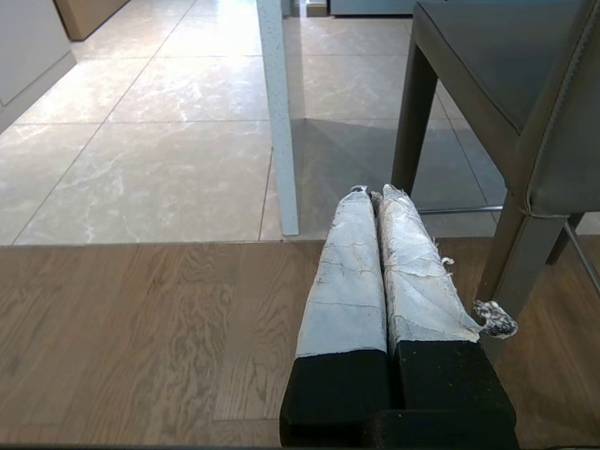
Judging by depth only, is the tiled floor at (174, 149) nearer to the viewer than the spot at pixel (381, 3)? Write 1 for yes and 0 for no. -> 1
